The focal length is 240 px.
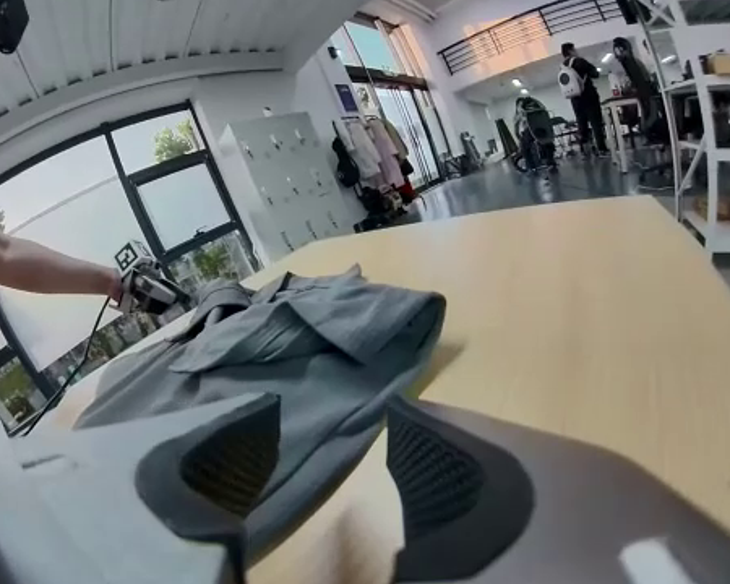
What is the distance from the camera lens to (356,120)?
2866 millimetres

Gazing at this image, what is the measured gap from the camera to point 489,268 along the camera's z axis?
0.299 metres

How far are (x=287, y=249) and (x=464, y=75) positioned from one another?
21.191ft

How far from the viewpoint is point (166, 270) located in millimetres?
1903

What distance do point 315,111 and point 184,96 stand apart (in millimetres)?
1625

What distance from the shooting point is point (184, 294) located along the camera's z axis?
464mm

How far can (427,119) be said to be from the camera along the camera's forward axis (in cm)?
458.6

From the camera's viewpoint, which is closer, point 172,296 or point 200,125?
point 172,296

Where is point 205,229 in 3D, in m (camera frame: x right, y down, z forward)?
(-1.660, -0.650, 2.176)

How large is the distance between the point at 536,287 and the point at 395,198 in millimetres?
3299

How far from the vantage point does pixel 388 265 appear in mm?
429

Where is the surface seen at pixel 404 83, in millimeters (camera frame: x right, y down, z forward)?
(1017, -4553, 4385)

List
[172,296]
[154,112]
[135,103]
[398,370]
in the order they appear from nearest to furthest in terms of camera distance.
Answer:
[398,370] < [172,296] < [135,103] < [154,112]

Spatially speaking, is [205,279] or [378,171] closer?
[205,279]

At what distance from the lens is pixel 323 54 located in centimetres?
270.7

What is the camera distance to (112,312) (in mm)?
1590

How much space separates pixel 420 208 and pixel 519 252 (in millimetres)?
3414
